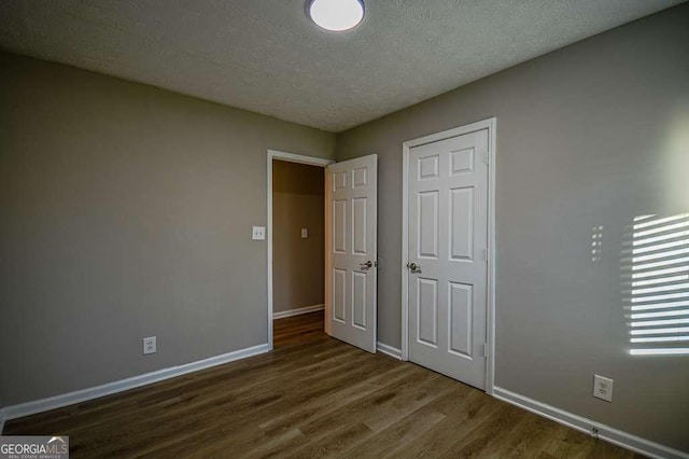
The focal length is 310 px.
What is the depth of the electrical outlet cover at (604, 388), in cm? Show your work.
Edges: (603, 376), (603, 400)
Physical span ≈ 14.6 cm
Span in pixels = 400 - 376 = 24 px
Distance from the camera = focal length × physical span / span in pixels = 310 × 14.6 / 24 = 188.6 cm
